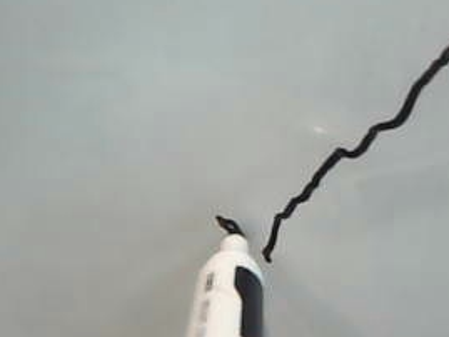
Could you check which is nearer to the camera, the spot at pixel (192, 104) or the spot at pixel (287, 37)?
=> The spot at pixel (287, 37), by the look of it.
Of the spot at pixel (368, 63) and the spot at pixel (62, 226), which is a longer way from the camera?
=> It's the spot at pixel (62, 226).
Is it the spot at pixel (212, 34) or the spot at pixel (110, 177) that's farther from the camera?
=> The spot at pixel (110, 177).
